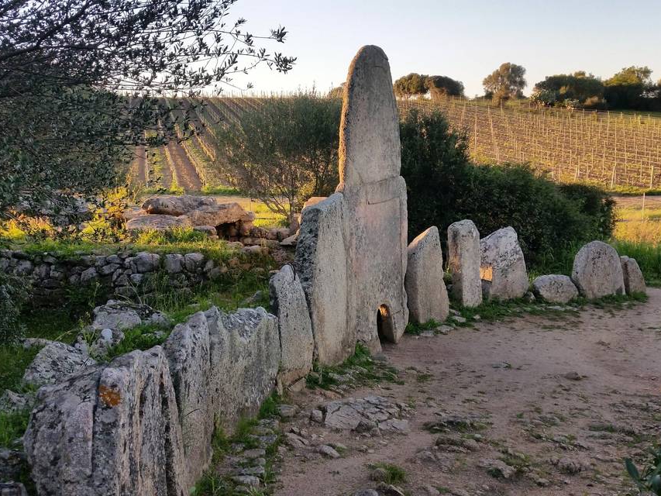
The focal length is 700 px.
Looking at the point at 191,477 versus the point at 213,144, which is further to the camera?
the point at 213,144

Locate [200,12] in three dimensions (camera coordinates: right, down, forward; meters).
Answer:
(-1.23, -2.22, 6.61)

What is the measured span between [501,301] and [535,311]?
61 centimetres

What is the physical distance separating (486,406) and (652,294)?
784 centimetres

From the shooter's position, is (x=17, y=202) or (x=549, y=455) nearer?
(x=17, y=202)

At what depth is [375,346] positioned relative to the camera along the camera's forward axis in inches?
377

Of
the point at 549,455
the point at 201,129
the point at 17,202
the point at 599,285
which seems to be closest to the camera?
the point at 17,202

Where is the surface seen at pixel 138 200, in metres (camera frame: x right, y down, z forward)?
(-5.17, -1.28, 18.86)

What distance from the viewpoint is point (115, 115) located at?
6.64m

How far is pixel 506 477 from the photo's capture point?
5585 millimetres

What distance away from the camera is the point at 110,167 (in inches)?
275

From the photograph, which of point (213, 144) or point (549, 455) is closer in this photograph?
point (549, 455)

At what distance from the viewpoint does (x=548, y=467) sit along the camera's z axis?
5.90 metres

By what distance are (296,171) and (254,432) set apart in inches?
556

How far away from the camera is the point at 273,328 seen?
6.96m

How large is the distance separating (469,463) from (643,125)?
55303 mm

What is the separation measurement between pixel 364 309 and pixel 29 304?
19.6ft

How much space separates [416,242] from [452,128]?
7.75 m

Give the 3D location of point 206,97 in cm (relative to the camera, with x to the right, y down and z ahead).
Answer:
(-141, -171, 795)

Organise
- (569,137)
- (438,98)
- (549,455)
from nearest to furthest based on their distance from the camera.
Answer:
(549,455) < (569,137) < (438,98)

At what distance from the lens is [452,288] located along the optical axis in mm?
12077

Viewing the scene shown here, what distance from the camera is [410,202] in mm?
15788

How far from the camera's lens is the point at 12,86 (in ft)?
19.7
